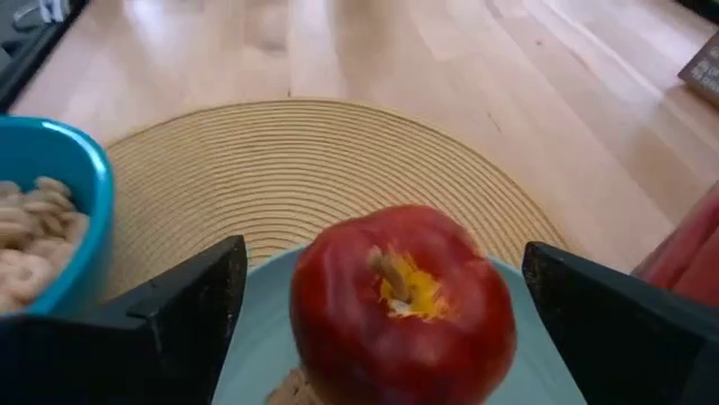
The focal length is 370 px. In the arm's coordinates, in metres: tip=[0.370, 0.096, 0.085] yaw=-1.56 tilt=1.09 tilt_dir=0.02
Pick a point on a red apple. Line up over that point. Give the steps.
Red apple: at (402, 302)
Spot straight below the gripper: (391, 262)
Error right in the picture ≈ 0.002 m
Error up in the picture ≈ -0.015 m
Picture right, in the arm's axes = (cos(yaw), sin(yaw)) = (cos(-1.56), sin(-1.56)) = (0.011, -1.000)
Picture up, in the arm's axes = (-sin(yaw), cos(yaw)) = (1.000, 0.011)
Move = error right · picture right + error up · picture up = 0.002 · (0.011, -1.000) + (-0.015) · (1.000, 0.011) = (-0.015, -0.002) m
Goal = tip + move = (0.370, 0.096) + (-0.015, -0.002) = (0.355, 0.094) m
Distance to move = √((-0.015)² + (-0.002)²) = 0.015 m
Already lined up (within 0.02 m)? 0.015 < 0.02, so yes
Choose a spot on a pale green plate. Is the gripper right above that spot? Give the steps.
Pale green plate: at (253, 350)
Spot straight below the gripper: (391, 262)
Error right in the picture ≈ -0.055 m
Error up in the picture ≈ -0.004 m
Picture right, in the arm's axes = (cos(yaw), sin(yaw)) = (cos(-1.56), sin(-1.56)) = (0.011, -1.000)
Picture up, in the arm's axes = (-sin(yaw), cos(yaw)) = (1.000, 0.011)
Move = error right · picture right + error up · picture up = -0.055 · (0.011, -1.000) + (-0.004) · (1.000, 0.011) = (-0.005, 0.055) m
Goal = tip + move = (0.370, 0.096) + (-0.005, 0.055) = (0.365, 0.151) m
Distance to move = √((-0.005)² + 0.055²) = 0.055 m
Lined up (within 0.02 m)? 0.055 ≥ 0.02, so no
